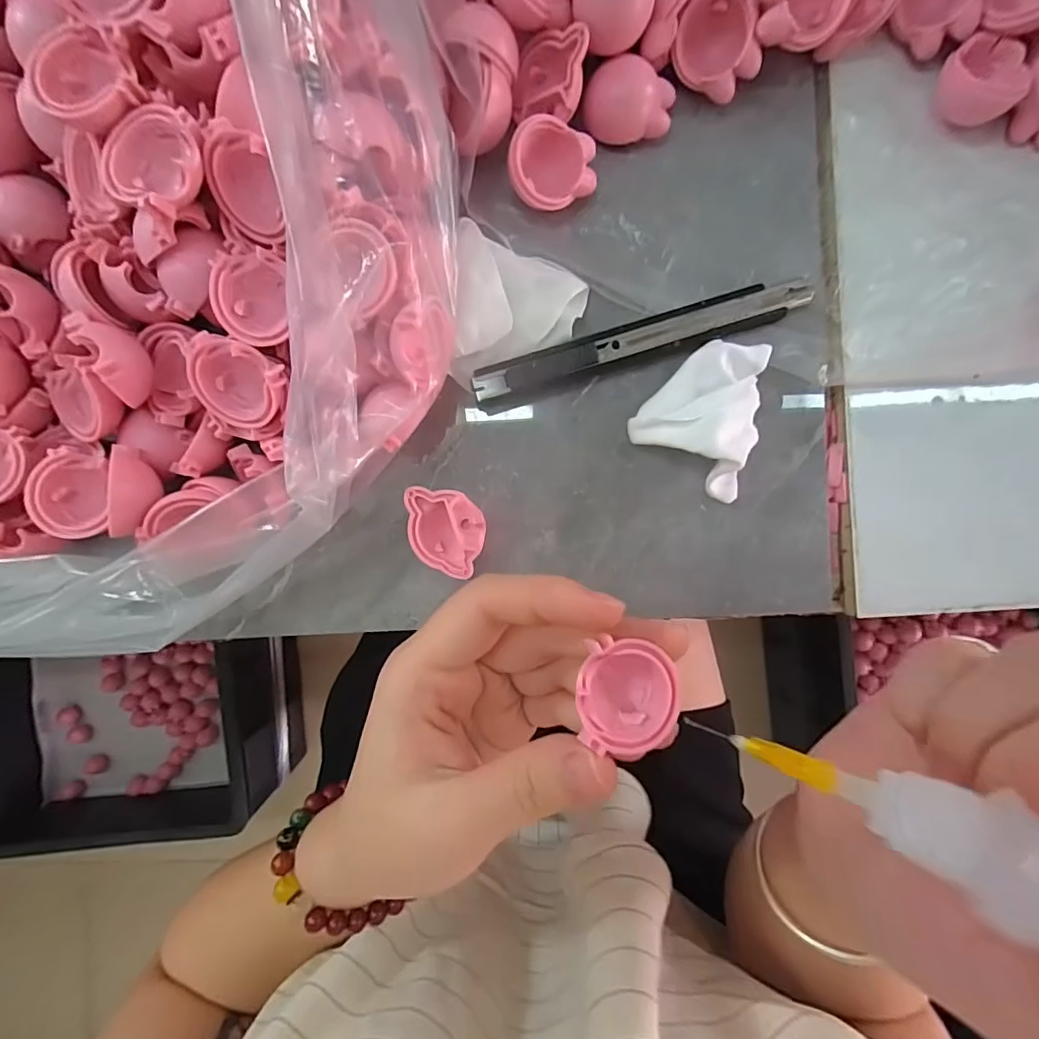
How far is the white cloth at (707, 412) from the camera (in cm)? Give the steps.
Opposite edges: (630, 441), (770, 346)
Physical span parallel to the image plane ≈ 6.3 cm
Apparent span = sqrt((770 - 630)^2 + (441 - 346)^2) = 169 px
Focal length ≈ 500 px
Distance = focal length * physical span / apparent span = 500 * 6.3 / 169 = 18.6 cm
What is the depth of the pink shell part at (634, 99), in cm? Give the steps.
Opposite edges: (582, 99), (675, 99)
Physical span parallel to the image plane ≈ 3.5 cm
Apparent span = 675 - 582 = 93 px
Distance = focal length * physical span / apparent span = 500 * 3.5 / 93 = 18.8 cm
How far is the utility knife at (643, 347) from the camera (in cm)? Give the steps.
Opposite edges: (475, 394), (808, 285)
Physical span parallel to the image plane ≈ 13.5 cm
Apparent span = sqrt((808 - 475)^2 + (394 - 285)^2) = 350 px
Distance = focal length * physical span / apparent span = 500 * 13.5 / 350 = 19.3 cm
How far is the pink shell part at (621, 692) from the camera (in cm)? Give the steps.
Opposite edges: (627, 638), (627, 761)
Physical span parallel to the image plane ≈ 3.4 cm
Apparent span = 761 - 638 = 123 px
Distance = focal length * physical span / apparent span = 500 * 3.4 / 123 = 13.8 cm
